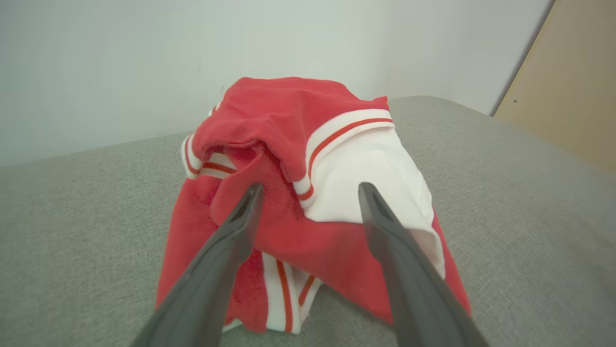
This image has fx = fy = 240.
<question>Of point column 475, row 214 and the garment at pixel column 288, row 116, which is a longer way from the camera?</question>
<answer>point column 475, row 214</answer>
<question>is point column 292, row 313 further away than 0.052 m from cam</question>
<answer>yes</answer>
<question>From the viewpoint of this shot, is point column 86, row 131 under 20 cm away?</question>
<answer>no</answer>
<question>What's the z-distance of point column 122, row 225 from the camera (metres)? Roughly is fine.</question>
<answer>0.15 m</answer>
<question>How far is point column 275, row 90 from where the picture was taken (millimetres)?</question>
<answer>132 mm</answer>
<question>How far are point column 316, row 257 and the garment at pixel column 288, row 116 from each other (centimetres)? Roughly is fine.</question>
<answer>7 cm</answer>
